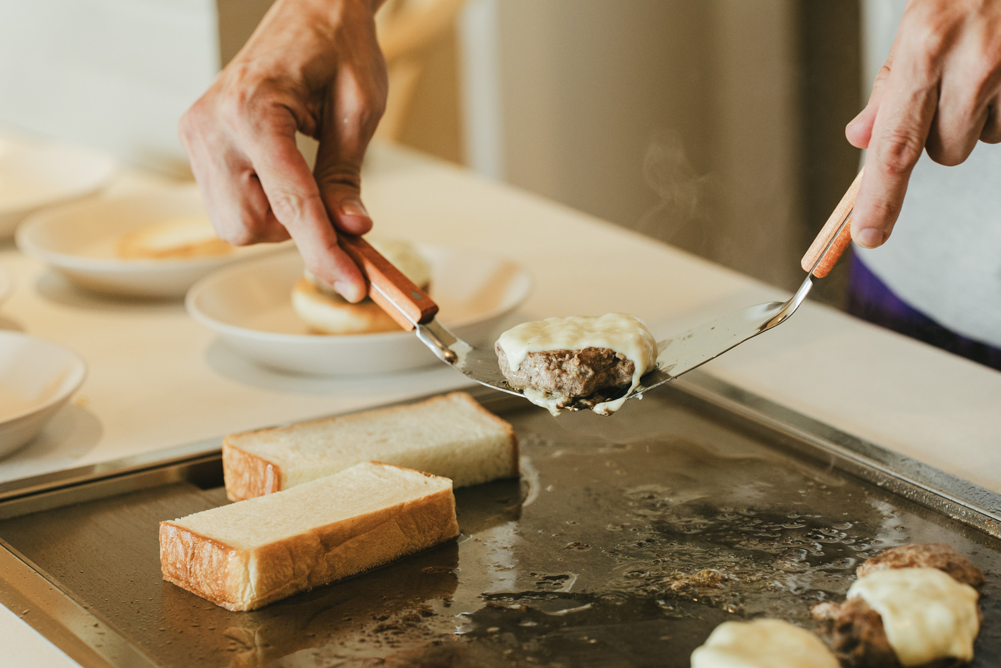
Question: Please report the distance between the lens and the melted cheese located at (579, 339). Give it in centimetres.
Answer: About 73.0 cm from the camera.

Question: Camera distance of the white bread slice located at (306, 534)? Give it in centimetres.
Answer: Maybe 68.7 cm.

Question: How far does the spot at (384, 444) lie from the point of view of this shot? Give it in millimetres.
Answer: I'd estimate 795 mm.

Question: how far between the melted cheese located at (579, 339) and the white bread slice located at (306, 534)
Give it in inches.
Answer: It's about 6.0 in.

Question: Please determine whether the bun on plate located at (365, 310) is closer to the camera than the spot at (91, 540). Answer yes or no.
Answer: no

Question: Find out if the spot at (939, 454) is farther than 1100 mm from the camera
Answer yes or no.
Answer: no

